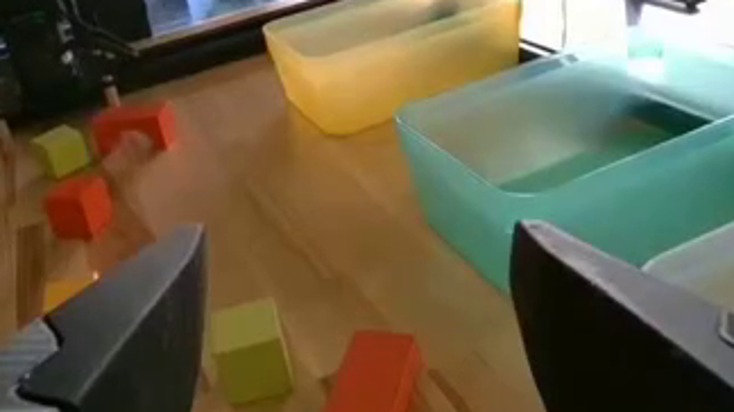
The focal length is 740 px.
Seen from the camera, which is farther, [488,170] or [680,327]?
[488,170]

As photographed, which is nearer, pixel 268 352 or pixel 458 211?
pixel 268 352

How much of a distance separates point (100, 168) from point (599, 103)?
0.37m

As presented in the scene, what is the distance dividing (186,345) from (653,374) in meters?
0.05

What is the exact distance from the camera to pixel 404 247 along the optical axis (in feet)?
1.39

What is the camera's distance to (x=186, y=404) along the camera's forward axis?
0.10 meters

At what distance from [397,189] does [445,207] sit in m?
0.08

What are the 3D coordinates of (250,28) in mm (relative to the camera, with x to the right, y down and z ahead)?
(-131, -199, 799)

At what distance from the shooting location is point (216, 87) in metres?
0.70

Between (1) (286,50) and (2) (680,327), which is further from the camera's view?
(1) (286,50)

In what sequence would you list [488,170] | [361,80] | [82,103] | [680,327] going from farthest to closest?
[82,103]
[361,80]
[488,170]
[680,327]

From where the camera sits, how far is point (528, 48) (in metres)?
0.62

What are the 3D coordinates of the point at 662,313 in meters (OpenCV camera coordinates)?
(0.030, 0.011, 0.079)

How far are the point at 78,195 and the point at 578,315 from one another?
0.44m

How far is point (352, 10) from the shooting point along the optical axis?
2.093 feet

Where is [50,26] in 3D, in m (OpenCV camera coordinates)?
(-0.297, -0.168, 0.652)

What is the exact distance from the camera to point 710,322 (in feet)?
0.26

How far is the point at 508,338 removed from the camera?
34.9cm

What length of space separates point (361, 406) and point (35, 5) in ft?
1.65

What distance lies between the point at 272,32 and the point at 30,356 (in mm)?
566

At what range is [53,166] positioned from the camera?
56.2cm

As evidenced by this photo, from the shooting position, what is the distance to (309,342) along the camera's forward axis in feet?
1.19

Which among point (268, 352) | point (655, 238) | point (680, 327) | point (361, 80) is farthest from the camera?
point (361, 80)
